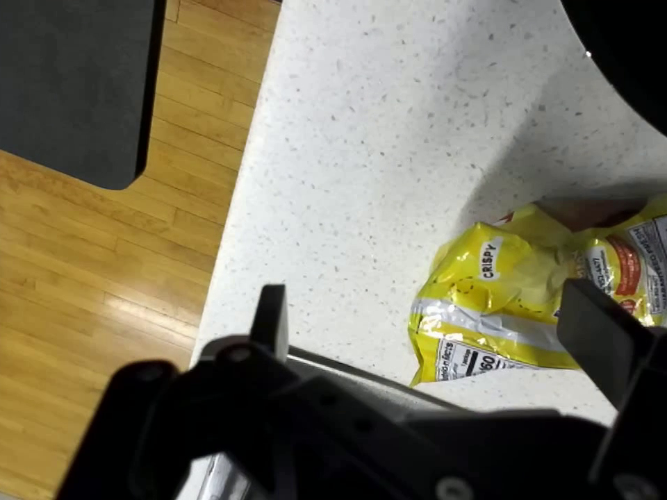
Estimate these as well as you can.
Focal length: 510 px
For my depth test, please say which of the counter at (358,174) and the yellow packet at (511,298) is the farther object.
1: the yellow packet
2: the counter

2

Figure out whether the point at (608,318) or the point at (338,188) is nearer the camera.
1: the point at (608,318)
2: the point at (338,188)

1

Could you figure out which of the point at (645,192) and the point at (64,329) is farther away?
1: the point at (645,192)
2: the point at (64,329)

2

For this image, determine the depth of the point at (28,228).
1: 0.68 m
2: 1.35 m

2

